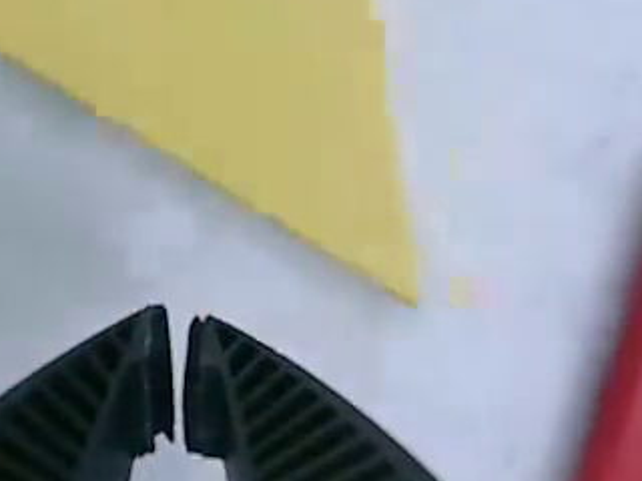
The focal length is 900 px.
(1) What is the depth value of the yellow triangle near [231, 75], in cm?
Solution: about 14.0 centimetres
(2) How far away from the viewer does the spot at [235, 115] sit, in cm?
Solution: about 14.1 centimetres
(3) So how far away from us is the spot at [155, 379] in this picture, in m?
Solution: about 0.119 metres
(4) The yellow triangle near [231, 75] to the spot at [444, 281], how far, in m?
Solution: about 0.048 metres
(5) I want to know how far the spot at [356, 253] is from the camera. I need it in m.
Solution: about 0.149 metres
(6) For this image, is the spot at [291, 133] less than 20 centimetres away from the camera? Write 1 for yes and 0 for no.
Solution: 1
